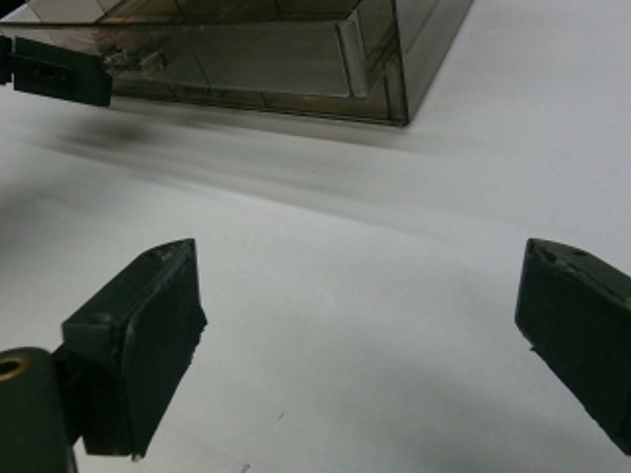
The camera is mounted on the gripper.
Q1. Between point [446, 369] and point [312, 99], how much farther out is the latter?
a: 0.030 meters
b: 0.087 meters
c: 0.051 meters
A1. b

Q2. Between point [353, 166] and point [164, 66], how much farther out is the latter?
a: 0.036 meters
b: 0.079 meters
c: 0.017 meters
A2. a

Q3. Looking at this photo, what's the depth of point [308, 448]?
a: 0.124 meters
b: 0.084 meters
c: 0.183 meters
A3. a

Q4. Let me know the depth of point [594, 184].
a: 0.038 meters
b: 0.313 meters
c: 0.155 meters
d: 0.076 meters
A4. c

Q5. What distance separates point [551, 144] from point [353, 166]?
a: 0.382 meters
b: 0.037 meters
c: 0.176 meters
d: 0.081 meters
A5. d

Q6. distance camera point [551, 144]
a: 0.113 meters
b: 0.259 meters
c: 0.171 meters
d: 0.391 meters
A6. c

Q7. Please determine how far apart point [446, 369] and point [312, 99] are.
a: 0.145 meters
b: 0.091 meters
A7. a

